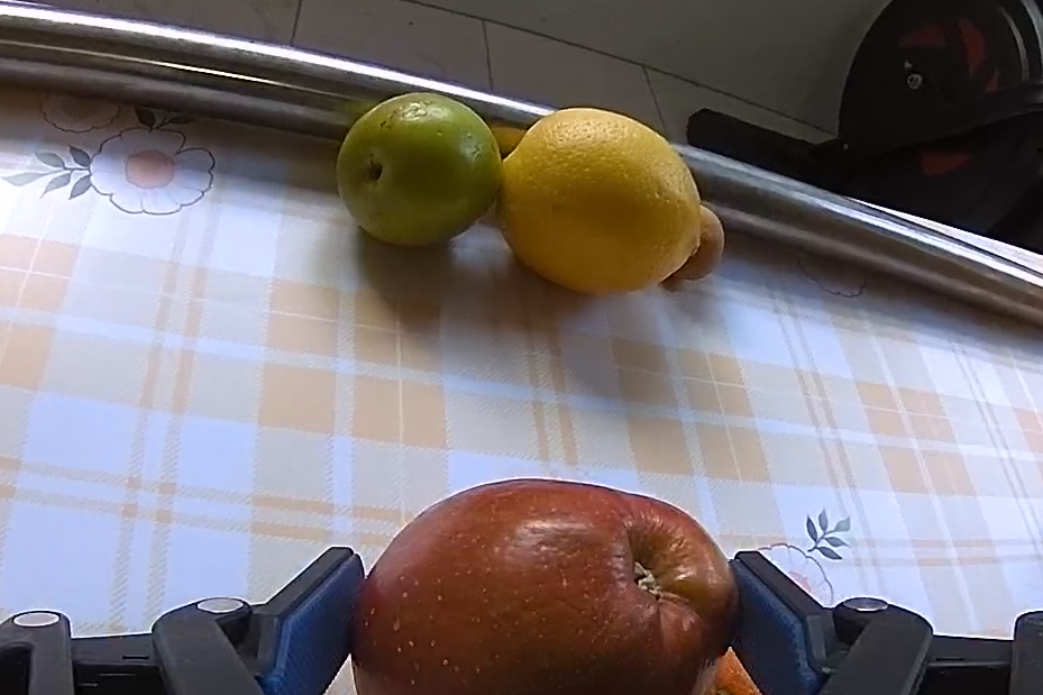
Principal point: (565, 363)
pos of the red apple relative to cam, x right, y down, z forward, in centimetres 0.1, 3.7, 11.1
Give me the signed offset of the lemon from the camera along each of the axes x right, y down, z forward, in centimetres. 1.7, -4.7, 23.8
position of the green citrus wrt camera, x right, y down, z forward, units centimetres? -3.4, -5.5, 22.9
